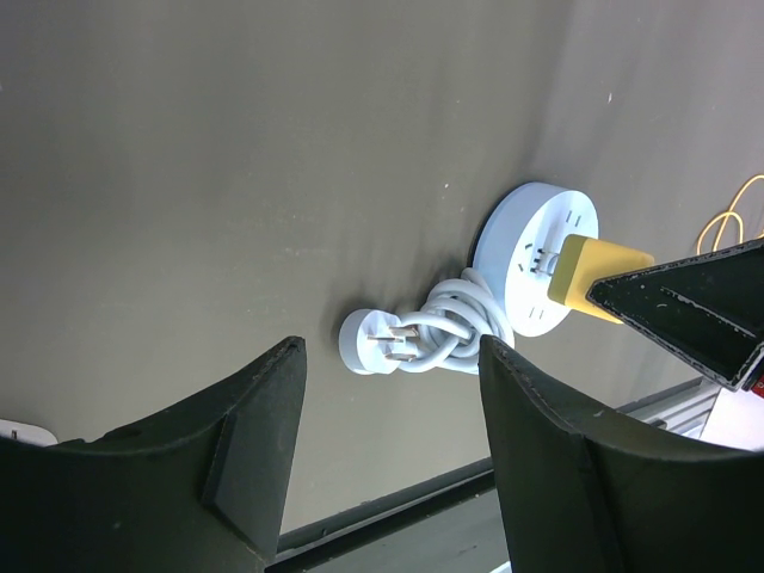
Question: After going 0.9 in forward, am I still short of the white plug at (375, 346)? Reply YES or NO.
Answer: YES.

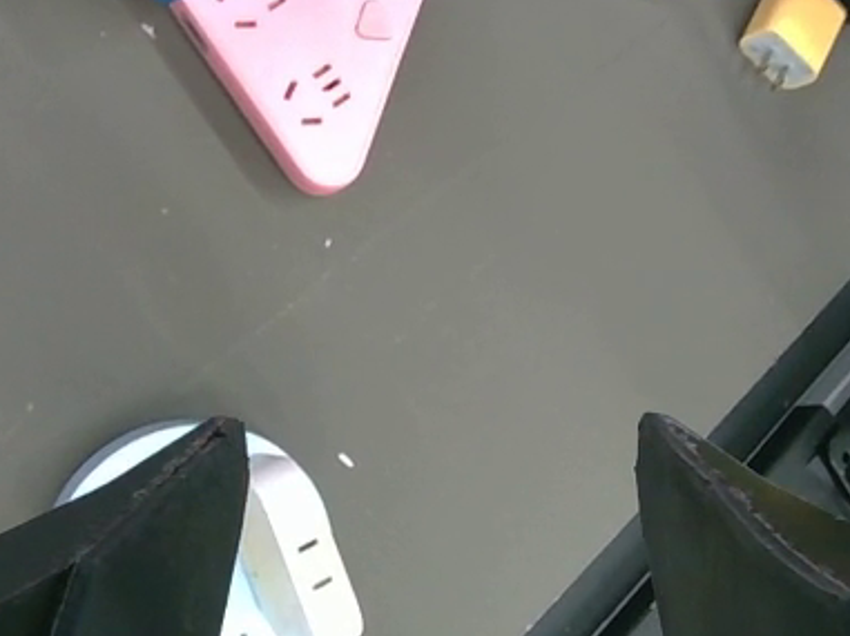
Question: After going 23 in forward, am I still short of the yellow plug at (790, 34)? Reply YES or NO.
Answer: NO.

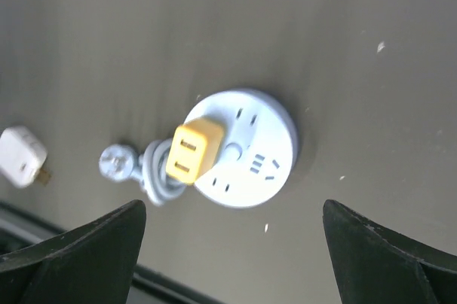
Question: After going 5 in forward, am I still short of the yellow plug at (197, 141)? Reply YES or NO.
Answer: NO.

